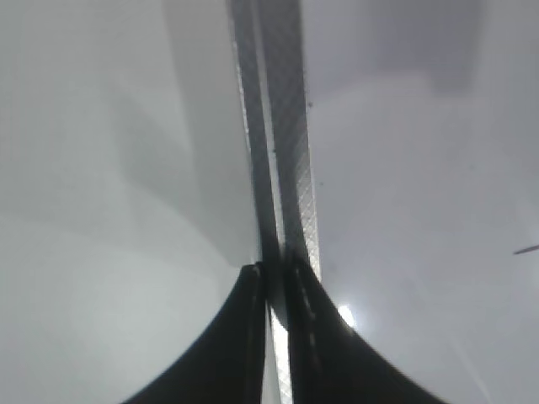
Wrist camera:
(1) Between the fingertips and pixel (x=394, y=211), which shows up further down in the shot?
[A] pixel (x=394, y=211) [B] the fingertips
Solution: B
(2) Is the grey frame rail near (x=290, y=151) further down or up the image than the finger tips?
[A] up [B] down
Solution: A
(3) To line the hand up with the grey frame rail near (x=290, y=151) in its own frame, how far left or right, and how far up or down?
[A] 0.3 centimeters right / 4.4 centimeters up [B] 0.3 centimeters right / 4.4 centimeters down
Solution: A
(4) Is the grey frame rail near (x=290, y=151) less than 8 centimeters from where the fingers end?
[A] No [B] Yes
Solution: B
